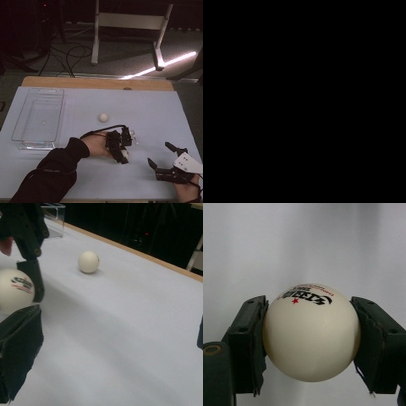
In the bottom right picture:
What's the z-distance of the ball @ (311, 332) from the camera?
approx. 6.3 cm
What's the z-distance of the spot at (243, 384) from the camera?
approx. 7.3 cm
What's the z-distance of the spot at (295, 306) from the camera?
approx. 6.6 cm
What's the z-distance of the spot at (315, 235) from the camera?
approx. 16.3 cm
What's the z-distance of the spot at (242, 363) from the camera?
approx. 7.1 cm
